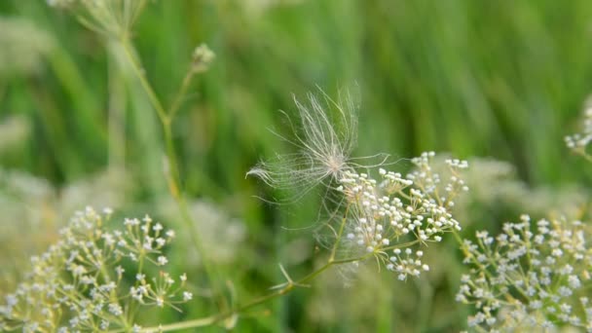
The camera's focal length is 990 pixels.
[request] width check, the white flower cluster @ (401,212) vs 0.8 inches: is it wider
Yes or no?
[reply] yes
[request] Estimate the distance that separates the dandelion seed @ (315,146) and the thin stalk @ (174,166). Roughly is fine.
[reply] 2 inches
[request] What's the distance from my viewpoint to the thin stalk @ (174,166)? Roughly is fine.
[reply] 13 inches
